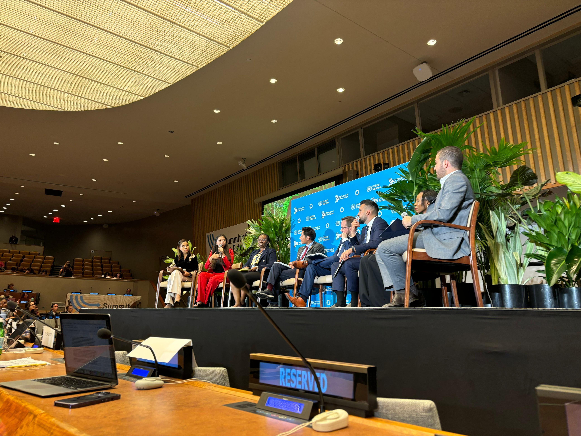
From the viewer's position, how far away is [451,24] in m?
4.80

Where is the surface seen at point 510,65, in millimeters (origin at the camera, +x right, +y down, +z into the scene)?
(2997, -2075, 5430)

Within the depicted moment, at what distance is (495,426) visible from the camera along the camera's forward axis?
1282 millimetres

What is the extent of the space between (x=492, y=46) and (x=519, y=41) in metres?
0.30

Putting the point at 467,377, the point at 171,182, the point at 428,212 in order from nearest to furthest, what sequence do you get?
the point at 467,377, the point at 428,212, the point at 171,182

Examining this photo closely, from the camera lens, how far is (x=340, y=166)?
735 centimetres

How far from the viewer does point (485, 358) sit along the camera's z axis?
4.43 ft

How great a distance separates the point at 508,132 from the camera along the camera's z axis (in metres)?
5.31

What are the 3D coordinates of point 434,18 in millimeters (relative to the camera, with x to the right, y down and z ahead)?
(1698, -2350, 4711)

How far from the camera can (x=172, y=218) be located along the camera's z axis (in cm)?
1362

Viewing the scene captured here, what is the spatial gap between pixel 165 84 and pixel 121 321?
3.58 meters

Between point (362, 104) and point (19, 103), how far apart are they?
18.1 feet

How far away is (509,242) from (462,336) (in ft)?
3.22

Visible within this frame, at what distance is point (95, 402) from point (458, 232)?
195 centimetres

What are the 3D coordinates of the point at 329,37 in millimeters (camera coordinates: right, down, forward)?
(486, -2264, 5023)

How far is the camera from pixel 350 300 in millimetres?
5168

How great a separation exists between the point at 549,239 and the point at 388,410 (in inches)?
49.8

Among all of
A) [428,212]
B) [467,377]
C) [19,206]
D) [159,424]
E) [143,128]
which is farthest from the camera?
[19,206]

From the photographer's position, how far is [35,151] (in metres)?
8.68

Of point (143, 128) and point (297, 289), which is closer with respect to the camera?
point (297, 289)

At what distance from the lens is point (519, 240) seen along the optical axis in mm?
2105

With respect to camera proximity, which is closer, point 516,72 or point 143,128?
point 516,72

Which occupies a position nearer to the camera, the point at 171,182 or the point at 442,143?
the point at 442,143
